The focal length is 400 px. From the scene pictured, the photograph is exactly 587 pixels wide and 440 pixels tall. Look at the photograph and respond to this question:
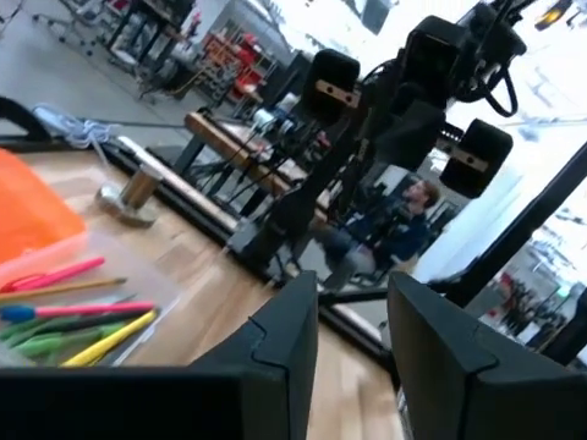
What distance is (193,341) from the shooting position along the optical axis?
1.616ft

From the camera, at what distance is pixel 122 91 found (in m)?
4.992

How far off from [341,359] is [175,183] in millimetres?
488

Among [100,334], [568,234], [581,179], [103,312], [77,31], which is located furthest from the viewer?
[77,31]

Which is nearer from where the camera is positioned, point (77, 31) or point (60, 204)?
point (60, 204)

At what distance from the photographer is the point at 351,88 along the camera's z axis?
0.360m

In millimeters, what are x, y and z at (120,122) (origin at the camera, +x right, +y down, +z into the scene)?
(-1666, -942, 3954)

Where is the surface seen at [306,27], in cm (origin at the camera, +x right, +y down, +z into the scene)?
(16.9, -242.2, 498.0)

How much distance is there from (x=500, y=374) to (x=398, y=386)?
79.4 cm

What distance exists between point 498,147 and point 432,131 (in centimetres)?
5.9

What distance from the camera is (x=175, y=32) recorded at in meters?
5.156

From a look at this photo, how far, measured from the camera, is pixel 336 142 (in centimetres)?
71.6

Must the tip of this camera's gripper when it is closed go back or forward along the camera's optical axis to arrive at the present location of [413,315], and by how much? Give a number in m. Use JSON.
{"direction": "back", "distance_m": 0.027}

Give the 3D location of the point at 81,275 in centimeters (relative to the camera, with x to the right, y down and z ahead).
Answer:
(-23.5, 6.2, 45.5)

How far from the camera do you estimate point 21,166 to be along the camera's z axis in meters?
0.486

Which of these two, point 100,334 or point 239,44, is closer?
point 100,334

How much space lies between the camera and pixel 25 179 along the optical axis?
0.484 metres

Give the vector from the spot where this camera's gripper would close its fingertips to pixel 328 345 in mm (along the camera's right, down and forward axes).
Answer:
(47, 212, 620)

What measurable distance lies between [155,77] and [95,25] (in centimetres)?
91.0

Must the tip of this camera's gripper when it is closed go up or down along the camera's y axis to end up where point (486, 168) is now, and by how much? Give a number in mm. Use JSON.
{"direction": "up", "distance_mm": 65}

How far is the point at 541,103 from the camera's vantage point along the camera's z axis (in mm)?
4329

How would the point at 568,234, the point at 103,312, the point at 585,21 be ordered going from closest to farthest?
the point at 103,312 → the point at 585,21 → the point at 568,234

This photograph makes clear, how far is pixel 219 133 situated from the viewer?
183.3 centimetres

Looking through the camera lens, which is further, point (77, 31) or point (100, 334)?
point (77, 31)

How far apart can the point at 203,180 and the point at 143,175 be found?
173.9cm

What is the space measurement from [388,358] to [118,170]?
0.643 m

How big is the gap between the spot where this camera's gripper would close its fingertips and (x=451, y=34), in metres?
0.292
